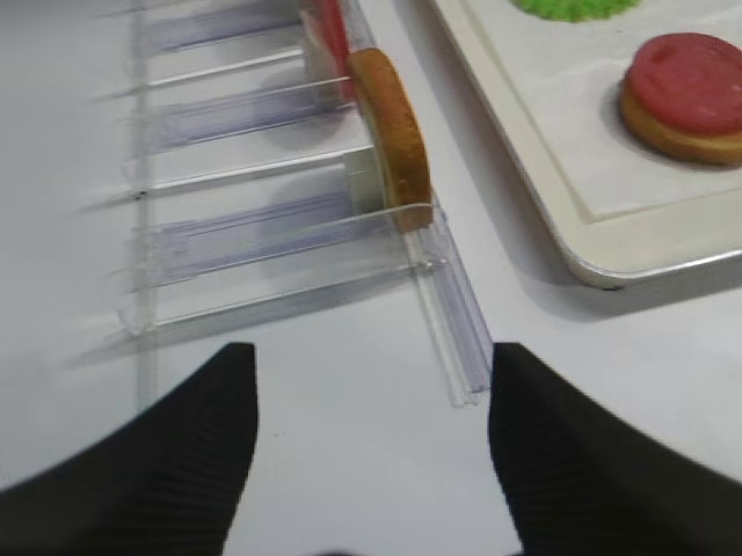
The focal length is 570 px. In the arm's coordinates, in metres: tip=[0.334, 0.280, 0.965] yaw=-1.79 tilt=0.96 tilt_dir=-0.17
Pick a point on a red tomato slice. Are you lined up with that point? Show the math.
Red tomato slice: pixel (684, 78)
Spot straight below the gripper: (397, 511)
Gap right in the image ~ 0.188 m
Gap up in the image ~ 0.244 m
Image right, in the arm's axes = (cos(yaw), sin(yaw)) = (cos(-1.79), sin(-1.79)) = (-0.217, -0.976)
Image up, in the arm's axes = (-sin(yaw), cos(yaw)) = (0.976, -0.217)
Move = gap right * image right + gap up * image up = 0.188 * (-0.217, -0.976) + 0.244 * (0.976, -0.217) = (0.197, -0.236) m
Target = tip + move = (0.334, 0.280) + (0.197, -0.236) = (0.531, 0.044) m
Length of the move = sqrt(0.197**2 + (-0.236)**2) = 0.307 m
Lined up (within 0.02 m)? 0.307 >= 0.02, so no
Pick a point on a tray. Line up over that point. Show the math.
Tray: pixel (627, 248)
Spot straight below the gripper: (397, 511)
Gap right in the image ~ 0.133 m
Gap up in the image ~ 0.133 m
Image right, in the arm's axes = (cos(yaw), sin(yaw)) = (cos(-1.79), sin(-1.79)) = (-0.217, -0.976)
Image up, in the arm's axes = (-sin(yaw), cos(yaw)) = (0.976, -0.217)
Move = gap right * image right + gap up * image up = 0.133 * (-0.217, -0.976) + 0.133 * (0.976, -0.217) = (0.101, -0.159) m
Target = tip + move = (0.334, 0.280) + (0.101, -0.159) = (0.435, 0.121) m
Length of the move = sqrt(0.101**2 + (-0.159)**2) = 0.188 m
Lined up before moving (within 0.02 m)? 0.188 >= 0.02, so no
